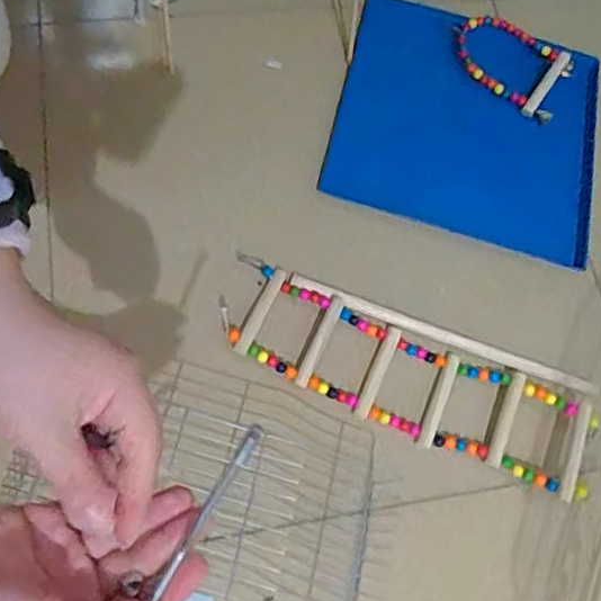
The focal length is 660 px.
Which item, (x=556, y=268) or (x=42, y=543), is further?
(x=556, y=268)

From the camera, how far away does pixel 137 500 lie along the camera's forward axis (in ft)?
1.006

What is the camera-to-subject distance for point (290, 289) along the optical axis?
27.60 inches

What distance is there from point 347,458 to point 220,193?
0.306 m

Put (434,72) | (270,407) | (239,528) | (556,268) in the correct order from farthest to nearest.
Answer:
1. (434,72)
2. (556,268)
3. (270,407)
4. (239,528)

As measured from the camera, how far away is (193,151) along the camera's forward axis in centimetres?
73.7

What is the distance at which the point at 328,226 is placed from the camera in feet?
2.379

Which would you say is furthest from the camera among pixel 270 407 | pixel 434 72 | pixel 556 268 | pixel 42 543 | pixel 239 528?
pixel 434 72

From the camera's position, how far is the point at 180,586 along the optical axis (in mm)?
325

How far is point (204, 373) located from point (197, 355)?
1.9cm

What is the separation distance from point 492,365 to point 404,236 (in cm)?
16.0

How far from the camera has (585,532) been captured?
693 mm

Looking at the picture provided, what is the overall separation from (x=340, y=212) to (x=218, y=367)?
0.217 metres

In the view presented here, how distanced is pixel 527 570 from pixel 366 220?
371mm

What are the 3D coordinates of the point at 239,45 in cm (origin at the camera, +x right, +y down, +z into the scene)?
(-7.5, -31.4, 78.4)

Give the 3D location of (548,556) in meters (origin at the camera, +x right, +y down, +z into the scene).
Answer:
(0.232, 0.238, 0.683)

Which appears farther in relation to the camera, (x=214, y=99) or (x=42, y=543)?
(x=214, y=99)

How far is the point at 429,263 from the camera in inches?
28.68

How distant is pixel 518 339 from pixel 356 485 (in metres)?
0.230

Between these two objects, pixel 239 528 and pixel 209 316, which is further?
pixel 209 316

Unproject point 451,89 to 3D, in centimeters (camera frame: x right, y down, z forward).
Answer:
(19.5, -27.4, 85.1)

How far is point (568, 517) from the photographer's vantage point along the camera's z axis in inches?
27.34

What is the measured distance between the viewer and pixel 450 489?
68.6 centimetres
